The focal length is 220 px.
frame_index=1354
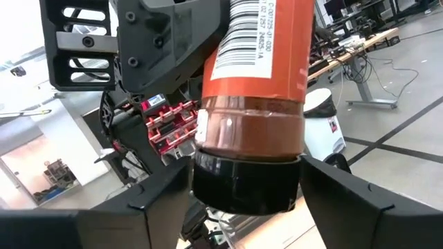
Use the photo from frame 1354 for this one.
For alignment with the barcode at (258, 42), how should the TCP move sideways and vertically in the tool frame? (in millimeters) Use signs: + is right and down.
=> [3, -56]
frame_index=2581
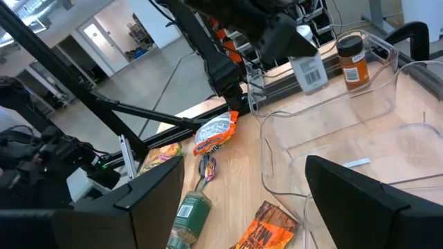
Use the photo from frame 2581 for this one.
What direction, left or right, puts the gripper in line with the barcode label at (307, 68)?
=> right
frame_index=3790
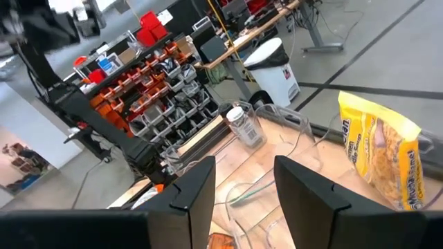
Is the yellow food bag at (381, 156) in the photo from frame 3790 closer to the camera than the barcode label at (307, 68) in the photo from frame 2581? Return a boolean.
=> True
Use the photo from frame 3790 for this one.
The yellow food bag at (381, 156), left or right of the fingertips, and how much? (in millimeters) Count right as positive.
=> 180
